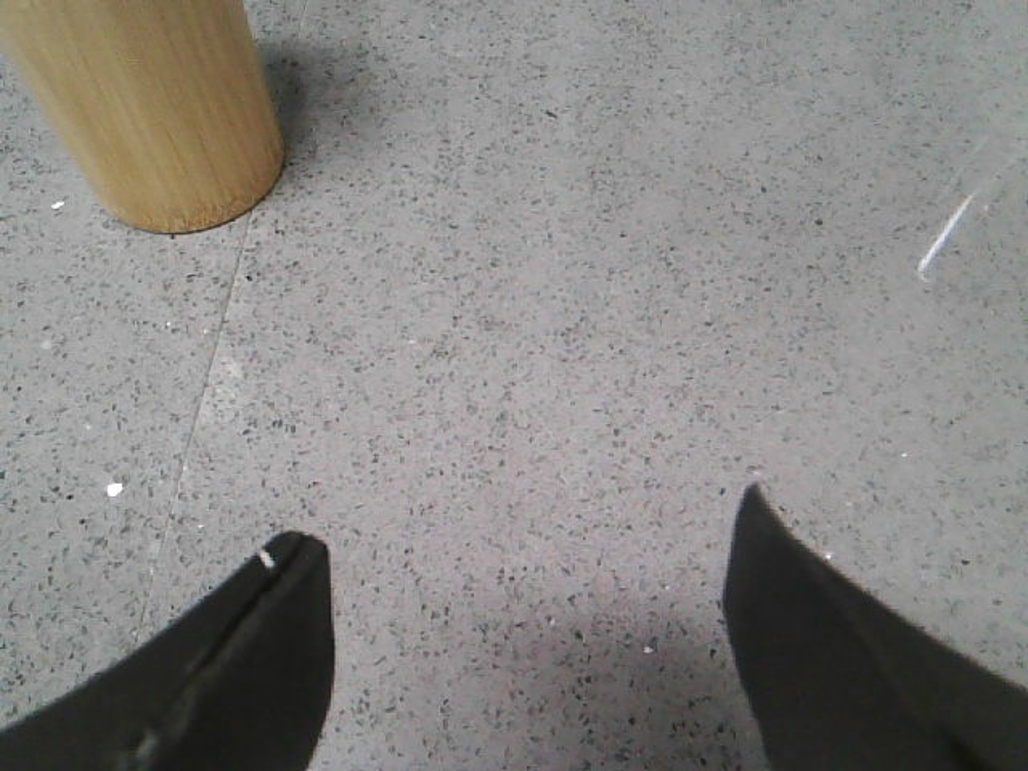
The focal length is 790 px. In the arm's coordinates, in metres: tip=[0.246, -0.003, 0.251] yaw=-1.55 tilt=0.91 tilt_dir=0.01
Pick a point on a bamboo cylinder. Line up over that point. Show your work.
Bamboo cylinder: at (151, 89)
Spot straight below the gripper: (527, 720)
Gap right in the image: about -0.119 m
Gap up in the image: about 0.183 m
Image right, in the arm's axes = (cos(yaw), sin(yaw)) = (cos(-1.55), sin(-1.55)) = (0.021, -1.000)
Image up, in the arm's axes = (-sin(yaw), cos(yaw)) = (1.000, 0.021)
Move = gap right * image right + gap up * image up = -0.119 * (0.021, -1.000) + 0.183 * (1.000, 0.021) = (0.181, 0.123) m
Target = tip + move = (0.246, -0.003) + (0.181, 0.123) = (0.427, 0.120) m
Length of the move = sqrt(0.181^2 + 0.123^2) = 0.219 m
Already lined up (within 0.02 m)? 0.219 >= 0.02, so no
